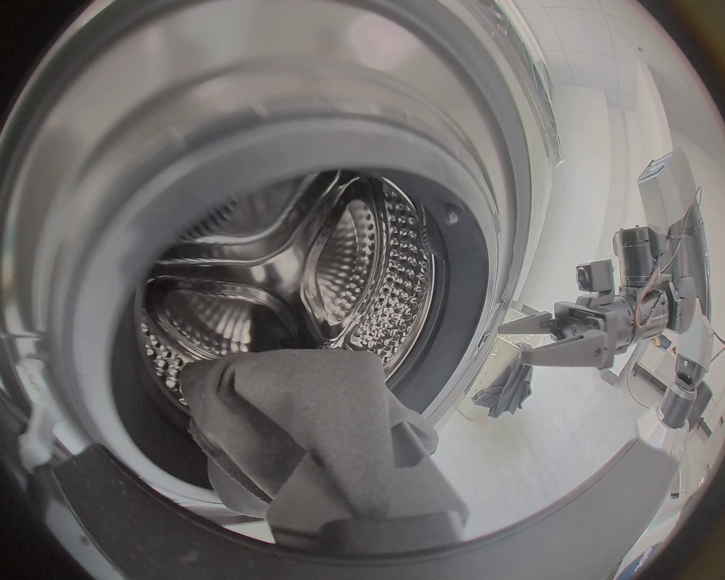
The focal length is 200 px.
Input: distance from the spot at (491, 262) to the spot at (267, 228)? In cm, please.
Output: 31.1 centimeters.
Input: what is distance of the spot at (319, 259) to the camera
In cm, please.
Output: 37.6 centimeters.
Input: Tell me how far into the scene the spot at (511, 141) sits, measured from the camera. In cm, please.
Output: 10.1 centimeters.
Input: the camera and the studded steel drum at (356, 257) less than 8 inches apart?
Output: No.
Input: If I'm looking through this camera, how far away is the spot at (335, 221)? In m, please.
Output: 0.373 meters.
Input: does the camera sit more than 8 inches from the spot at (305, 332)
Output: Yes.
